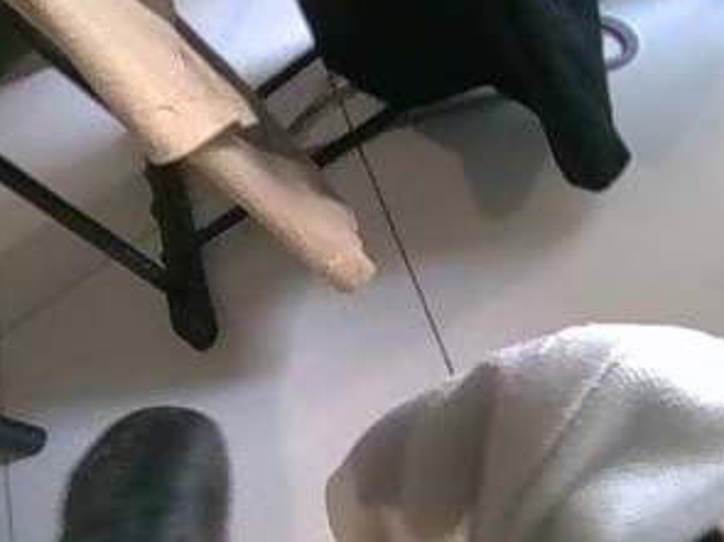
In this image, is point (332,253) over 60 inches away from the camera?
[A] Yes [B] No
[B] No
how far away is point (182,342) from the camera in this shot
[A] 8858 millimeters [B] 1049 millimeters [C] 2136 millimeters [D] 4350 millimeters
[B] 1049 millimeters
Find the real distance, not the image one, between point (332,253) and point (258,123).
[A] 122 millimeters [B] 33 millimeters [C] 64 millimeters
[A] 122 millimeters
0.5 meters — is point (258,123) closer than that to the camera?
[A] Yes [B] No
[B] No
